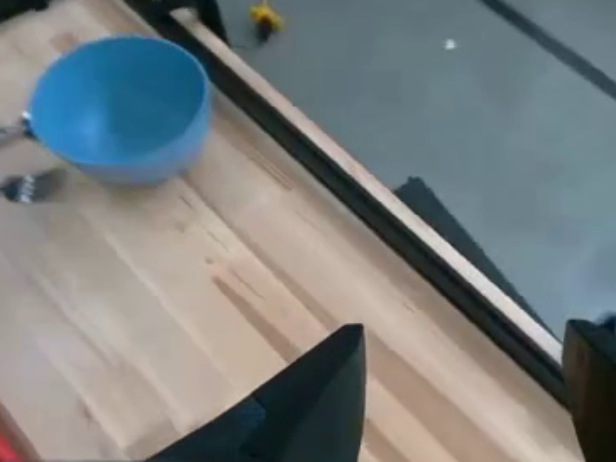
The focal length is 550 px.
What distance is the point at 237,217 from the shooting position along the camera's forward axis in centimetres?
53.9

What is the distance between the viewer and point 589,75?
172.2 cm

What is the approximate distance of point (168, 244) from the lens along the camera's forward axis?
1.737 ft

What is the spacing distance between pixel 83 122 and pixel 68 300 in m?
0.171

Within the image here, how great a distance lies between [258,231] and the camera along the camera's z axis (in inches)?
20.88

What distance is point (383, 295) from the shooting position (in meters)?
0.490

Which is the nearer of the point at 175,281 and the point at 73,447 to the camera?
the point at 73,447

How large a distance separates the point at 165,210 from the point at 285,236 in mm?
116

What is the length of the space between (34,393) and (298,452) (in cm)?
47.3

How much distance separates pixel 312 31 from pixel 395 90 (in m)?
0.369

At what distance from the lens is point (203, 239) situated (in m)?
0.530

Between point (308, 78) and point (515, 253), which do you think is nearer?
point (515, 253)

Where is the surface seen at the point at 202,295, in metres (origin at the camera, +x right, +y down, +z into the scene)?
(-0.090, 0.057, 0.503)

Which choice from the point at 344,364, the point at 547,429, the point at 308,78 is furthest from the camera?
the point at 308,78

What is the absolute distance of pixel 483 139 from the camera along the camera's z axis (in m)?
1.613

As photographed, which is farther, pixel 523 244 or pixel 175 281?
pixel 523 244

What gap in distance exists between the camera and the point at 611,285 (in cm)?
135.1

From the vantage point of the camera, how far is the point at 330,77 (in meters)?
1.767

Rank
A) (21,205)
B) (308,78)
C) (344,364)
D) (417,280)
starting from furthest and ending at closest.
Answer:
(308,78) > (21,205) > (417,280) > (344,364)

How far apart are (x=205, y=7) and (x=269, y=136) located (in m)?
0.190

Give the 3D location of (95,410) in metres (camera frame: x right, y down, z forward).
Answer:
(-0.163, 0.141, 0.461)

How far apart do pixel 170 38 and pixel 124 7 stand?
7.9 cm

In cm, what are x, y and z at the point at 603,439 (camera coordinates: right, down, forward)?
(4.5, 3.2, 7.6)
